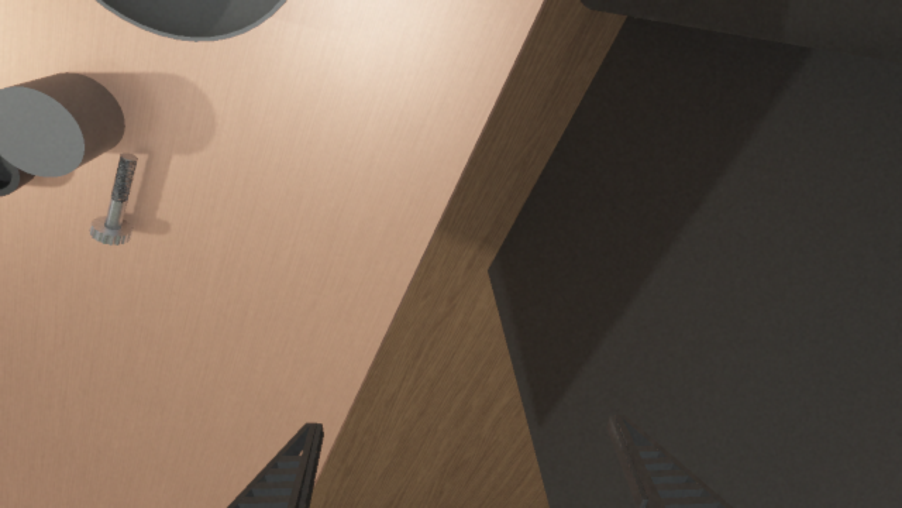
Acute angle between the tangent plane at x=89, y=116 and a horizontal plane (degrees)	90 degrees
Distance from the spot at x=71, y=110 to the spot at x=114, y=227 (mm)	72 mm
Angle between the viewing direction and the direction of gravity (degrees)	29 degrees
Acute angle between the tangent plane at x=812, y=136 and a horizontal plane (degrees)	90 degrees
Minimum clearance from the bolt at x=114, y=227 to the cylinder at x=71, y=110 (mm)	5 mm
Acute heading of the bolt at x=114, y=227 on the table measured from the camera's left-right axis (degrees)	62 degrees
